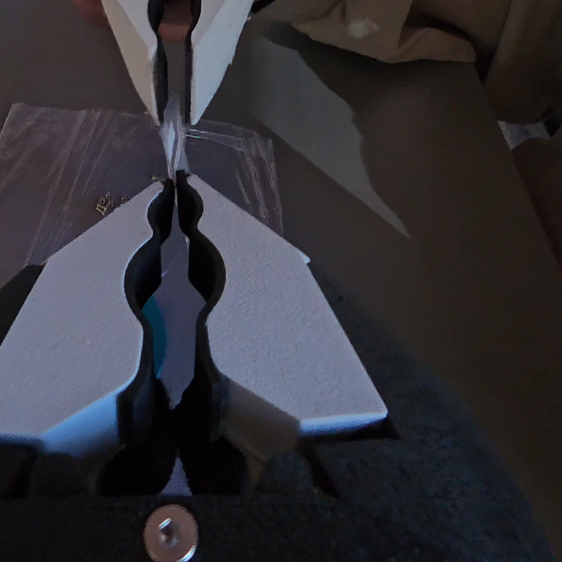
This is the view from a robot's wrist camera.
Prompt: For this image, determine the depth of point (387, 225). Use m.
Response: 0.278 m.

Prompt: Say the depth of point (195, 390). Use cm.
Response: Estimated at 20.8 cm.

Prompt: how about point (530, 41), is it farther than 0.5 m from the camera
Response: no

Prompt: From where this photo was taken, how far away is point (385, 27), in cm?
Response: Maybe 30.7 cm.

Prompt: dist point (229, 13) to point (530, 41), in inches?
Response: About 10.7 in.

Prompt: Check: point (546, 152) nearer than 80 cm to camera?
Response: yes

